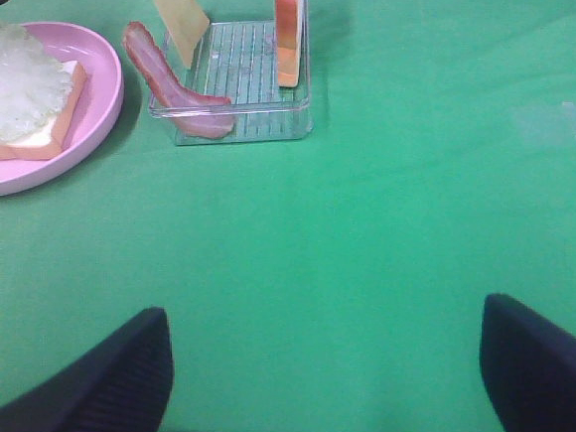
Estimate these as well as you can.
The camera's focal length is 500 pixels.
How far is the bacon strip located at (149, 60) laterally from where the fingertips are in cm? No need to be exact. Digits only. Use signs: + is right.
-13
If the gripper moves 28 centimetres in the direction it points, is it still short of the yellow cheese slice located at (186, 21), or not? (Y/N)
Y.
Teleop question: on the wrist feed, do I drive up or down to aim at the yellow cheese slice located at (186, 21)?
up
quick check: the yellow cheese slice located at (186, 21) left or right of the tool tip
left
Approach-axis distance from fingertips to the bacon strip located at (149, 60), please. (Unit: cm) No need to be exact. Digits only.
31
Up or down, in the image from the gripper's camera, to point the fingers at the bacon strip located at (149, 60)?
up
